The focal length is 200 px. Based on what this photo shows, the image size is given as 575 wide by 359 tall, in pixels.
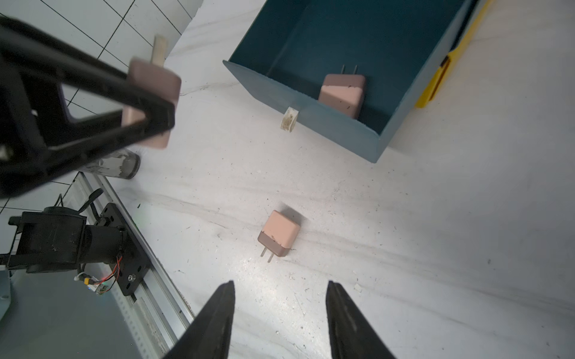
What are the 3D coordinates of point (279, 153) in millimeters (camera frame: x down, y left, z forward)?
(-39, 3, 328)

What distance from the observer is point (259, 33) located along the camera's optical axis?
238 millimetres

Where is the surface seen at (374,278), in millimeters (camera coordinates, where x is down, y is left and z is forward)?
(107, -108, 233)

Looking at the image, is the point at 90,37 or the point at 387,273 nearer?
the point at 387,273

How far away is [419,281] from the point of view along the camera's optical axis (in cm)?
21.7

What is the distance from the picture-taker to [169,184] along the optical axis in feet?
1.339

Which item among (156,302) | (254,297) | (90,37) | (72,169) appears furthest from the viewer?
(90,37)

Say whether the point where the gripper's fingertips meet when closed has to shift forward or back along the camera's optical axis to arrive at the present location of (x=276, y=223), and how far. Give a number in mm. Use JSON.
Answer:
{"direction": "forward", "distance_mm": 174}

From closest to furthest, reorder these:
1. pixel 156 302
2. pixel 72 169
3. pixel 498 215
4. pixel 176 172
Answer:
1. pixel 72 169
2. pixel 498 215
3. pixel 156 302
4. pixel 176 172

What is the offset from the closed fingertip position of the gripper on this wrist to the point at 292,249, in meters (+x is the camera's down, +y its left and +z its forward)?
(0.039, -0.015, 0.183)

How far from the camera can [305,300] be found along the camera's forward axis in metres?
0.254

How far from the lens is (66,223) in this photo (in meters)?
0.290

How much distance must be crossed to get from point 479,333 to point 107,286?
56.3cm

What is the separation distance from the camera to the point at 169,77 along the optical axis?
133 millimetres

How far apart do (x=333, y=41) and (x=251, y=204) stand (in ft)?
0.775

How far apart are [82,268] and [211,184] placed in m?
0.349

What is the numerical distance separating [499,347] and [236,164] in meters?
0.368

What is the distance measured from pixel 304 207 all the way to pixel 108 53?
605 millimetres

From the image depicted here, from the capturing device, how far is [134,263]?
372 mm

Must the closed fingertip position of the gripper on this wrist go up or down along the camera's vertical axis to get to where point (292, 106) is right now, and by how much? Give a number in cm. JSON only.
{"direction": "up", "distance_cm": 12.0}

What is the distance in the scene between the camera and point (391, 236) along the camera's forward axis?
0.237 meters

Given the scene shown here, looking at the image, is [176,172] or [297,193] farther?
[176,172]

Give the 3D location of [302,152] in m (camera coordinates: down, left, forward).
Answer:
(-0.039, -0.033, 0.313)

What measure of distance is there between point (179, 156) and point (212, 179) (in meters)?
0.110

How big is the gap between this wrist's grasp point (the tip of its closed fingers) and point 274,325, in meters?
0.208

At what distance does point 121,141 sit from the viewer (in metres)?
0.103

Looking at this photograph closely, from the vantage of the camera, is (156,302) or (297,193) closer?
(297,193)
